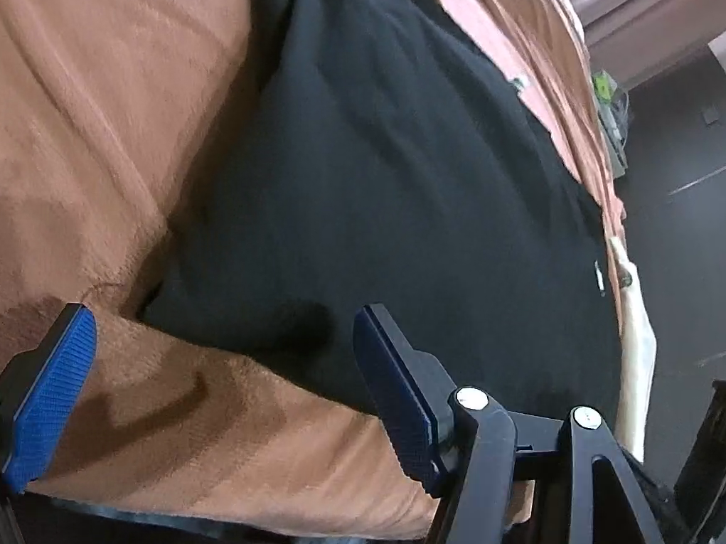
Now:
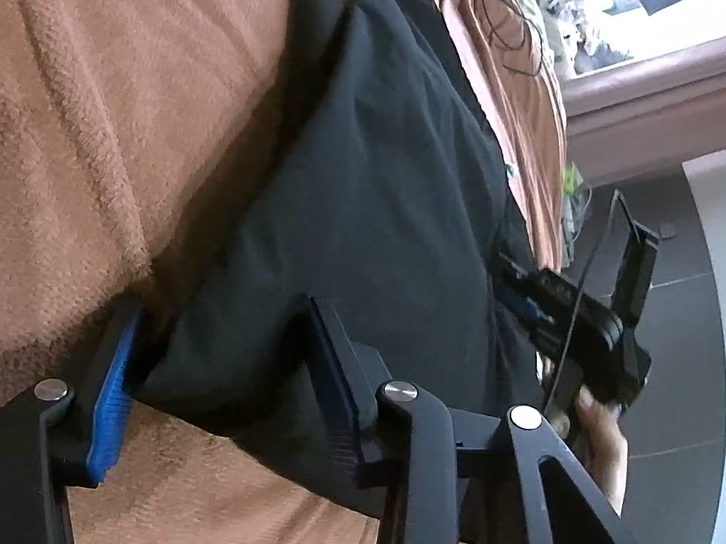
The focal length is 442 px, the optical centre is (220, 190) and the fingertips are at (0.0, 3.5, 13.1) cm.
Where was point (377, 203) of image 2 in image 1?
[357, 146]
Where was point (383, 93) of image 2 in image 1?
[347, 47]
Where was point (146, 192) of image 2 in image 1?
[149, 169]
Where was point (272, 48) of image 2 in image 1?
[238, 30]
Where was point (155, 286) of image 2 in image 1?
[172, 237]
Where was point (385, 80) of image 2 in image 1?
[347, 34]
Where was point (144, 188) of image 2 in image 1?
[148, 166]
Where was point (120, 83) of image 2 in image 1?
[111, 91]
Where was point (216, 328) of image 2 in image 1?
[203, 272]
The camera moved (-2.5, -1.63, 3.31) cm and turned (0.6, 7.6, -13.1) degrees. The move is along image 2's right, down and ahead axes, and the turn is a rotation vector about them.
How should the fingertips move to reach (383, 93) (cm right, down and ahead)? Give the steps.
Same point in image 1: (347, 47)
Lens distortion: small
Without the rotation = (347, 47) rotated by (-0.6, -7.6, 13.1) degrees = (313, 81)
Disparity in x = 313 − 383 = -70 px
Pixels from centre = 313 − 220 = 93 px
Depth = (focal length × move right − pixels from centre × move ahead) / disparity = (442 × (-2.5) − 93 × 3.31) / (-70) = (-1105 − 307.83) / (-70) = -1412.83 / (-70) = 20.2 cm
Right of the camera ≈ 7.9 cm
Down from the camera ≈ -4.7 cm
Offset = (right, down, depth) − fingertips = (7.9, -4.7, 20.2) − (0.0, 3.5, 13.1) = (7.9, -8.2, 7.1) cm
Would the fingertips close on that exact spot? no
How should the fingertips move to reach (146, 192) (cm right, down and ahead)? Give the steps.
Same point in image 1: (149, 169)
Lens distortion: small
Without the rotation = (149, 169) rotated by (-0.6, -7.6, 13.1) degrees = (94, 150)
Disparity in x = 94 − 146 = -52 px
Pixels from centre = 94 − 220 = -126 px
Depth = (focal length × move right − pixels from centre × move ahead) / disparity = (442 × (-2.5) − (-126) × 3.31) / (-52) = (-1105 − (-417.06)) / (-52) = -687.94 / (-52) = 13.2 cm
Right of the camera = (x − centre x) × depth / focal length = (146 − 220) × 13.2 / 442 = -2.2 cm
Down from the camera = (y − centre y) × depth / focal length = (192 − 190) × 13.2 / 442 = 0.1 cm
Offset = (right, down, depth) − fingertips = (-2.2, 0.1, 13.2) − (0.0, 3.5, 13.1) = (-2.2, -3.4, 0.1) cm
Would the fingertips close on that exact spot? no
